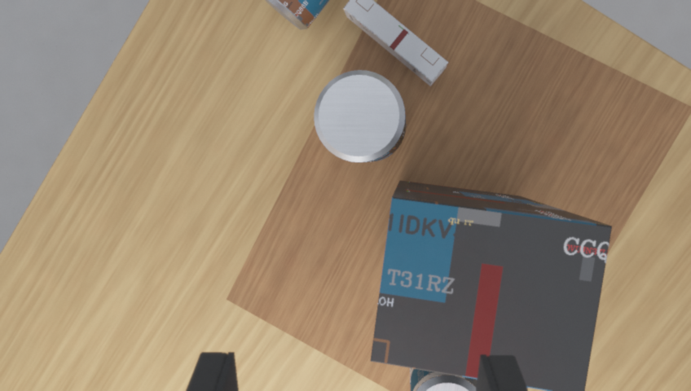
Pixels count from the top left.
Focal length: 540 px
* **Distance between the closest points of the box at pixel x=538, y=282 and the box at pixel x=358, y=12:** 9 cm
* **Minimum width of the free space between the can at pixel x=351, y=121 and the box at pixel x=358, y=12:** 3 cm
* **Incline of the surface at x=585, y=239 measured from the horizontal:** 0 degrees
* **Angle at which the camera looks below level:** 82 degrees
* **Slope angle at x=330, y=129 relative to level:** 0 degrees
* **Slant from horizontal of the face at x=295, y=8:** 35 degrees
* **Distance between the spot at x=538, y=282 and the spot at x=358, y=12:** 30 cm
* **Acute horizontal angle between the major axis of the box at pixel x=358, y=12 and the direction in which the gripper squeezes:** 40 degrees
